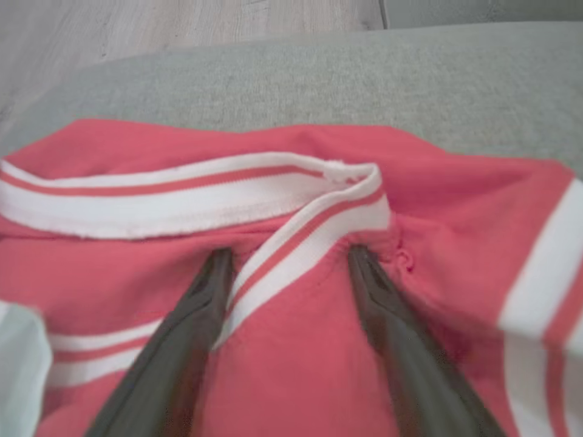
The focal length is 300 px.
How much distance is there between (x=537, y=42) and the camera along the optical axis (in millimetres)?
137

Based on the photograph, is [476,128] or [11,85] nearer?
[476,128]

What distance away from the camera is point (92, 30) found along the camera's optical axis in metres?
0.826

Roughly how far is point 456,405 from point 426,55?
0.472 ft

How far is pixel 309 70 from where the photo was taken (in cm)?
14.6

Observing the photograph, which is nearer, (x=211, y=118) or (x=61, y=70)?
(x=211, y=118)

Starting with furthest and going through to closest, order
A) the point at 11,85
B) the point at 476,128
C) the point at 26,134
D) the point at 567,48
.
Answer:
the point at 11,85
the point at 26,134
the point at 567,48
the point at 476,128

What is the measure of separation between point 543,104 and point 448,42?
56mm

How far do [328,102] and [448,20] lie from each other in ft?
0.983

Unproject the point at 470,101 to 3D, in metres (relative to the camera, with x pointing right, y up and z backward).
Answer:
(0.072, 0.047, -0.119)

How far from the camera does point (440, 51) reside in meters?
0.140

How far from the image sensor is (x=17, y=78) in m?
0.773

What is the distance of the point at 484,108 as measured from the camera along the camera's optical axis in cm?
11.6

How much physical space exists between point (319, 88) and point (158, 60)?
0.100 meters

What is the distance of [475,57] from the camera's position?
0.134 m

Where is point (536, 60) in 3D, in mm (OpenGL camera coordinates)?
(107, 69, -128)

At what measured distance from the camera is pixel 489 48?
0.137 metres

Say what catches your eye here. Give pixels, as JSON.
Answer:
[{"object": "garment", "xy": [290, 339]}]
